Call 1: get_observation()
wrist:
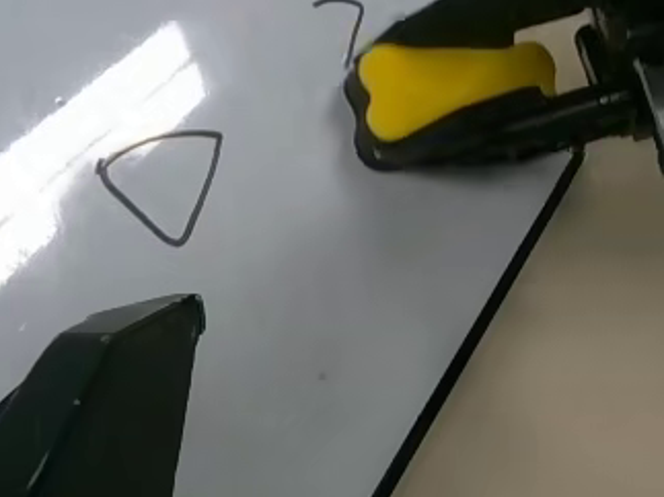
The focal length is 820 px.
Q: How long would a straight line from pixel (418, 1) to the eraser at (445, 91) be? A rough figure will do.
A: About 68 millimetres.
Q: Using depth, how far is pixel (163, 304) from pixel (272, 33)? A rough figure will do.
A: About 198 millimetres.
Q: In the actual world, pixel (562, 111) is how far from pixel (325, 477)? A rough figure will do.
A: About 129 millimetres.
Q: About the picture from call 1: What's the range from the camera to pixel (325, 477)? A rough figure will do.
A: About 241 millimetres.
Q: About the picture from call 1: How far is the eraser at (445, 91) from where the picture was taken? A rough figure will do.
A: About 247 millimetres.
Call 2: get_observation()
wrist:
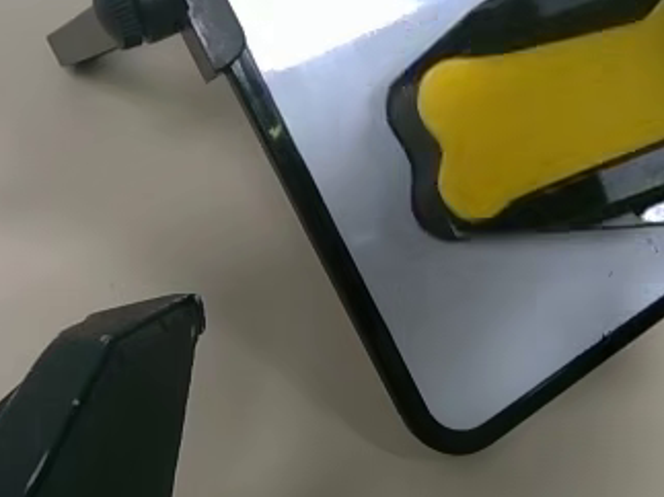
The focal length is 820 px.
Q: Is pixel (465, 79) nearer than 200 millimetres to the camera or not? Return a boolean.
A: True
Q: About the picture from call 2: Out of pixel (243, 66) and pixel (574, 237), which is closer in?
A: Pixel (243, 66).
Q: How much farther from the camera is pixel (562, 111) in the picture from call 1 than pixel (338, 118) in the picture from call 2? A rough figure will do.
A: 99 millimetres.
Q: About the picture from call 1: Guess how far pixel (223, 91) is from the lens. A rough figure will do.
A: About 264 millimetres.
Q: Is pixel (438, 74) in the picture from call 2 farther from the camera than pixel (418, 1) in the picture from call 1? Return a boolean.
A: False
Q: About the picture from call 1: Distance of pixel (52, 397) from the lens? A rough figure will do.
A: About 71 millimetres.
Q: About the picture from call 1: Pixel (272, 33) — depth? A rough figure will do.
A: About 277 millimetres.
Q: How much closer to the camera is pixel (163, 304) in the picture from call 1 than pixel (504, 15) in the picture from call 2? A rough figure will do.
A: 39 millimetres.
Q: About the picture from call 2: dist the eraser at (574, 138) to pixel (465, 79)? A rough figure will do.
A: About 21 millimetres.
